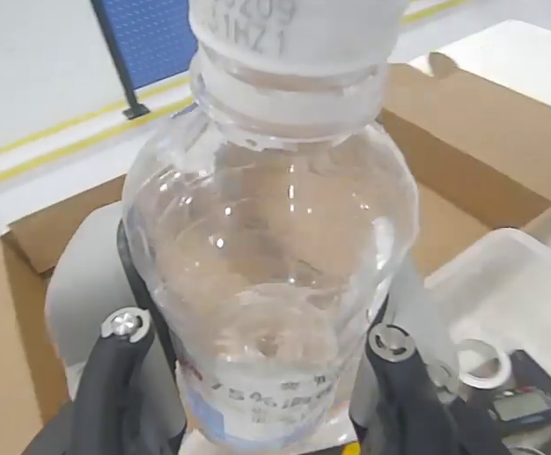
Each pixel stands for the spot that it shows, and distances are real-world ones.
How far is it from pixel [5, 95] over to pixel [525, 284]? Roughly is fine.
2.42 meters.
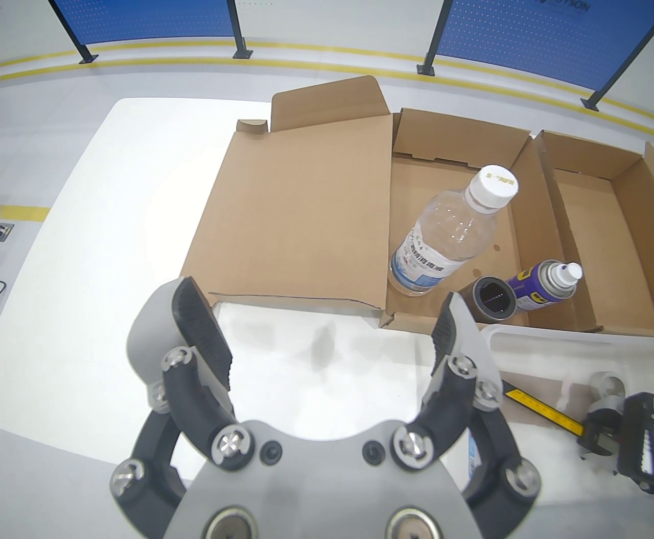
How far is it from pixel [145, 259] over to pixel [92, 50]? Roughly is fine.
3.15 meters.
